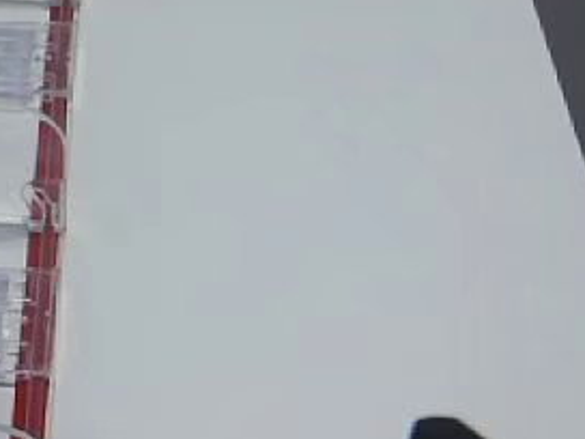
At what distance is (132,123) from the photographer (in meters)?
0.390

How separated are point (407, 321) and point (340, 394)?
0.038 metres

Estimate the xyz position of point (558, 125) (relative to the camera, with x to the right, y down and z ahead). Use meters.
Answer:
(0.103, -0.036, 0.430)

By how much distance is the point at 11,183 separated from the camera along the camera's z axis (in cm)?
36.2

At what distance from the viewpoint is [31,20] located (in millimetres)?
416

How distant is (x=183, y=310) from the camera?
1.123 ft

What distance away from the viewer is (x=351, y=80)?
0.424 meters

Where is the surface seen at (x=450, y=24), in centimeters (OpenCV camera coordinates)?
(6.5, -8.2, 45.6)

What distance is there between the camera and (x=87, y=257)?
0.349 metres

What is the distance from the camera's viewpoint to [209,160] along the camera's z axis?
1.264ft

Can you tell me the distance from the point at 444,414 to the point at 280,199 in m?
0.096

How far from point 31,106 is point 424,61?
16.1 centimetres

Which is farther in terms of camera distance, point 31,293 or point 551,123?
point 551,123

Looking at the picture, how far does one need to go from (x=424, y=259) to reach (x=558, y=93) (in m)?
0.111

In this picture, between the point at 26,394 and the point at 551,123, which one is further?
the point at 551,123

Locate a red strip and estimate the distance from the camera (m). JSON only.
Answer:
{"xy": [37, 306], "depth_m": 0.332}

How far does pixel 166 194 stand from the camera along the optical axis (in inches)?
14.63

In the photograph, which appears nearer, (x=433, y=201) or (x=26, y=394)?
(x=26, y=394)
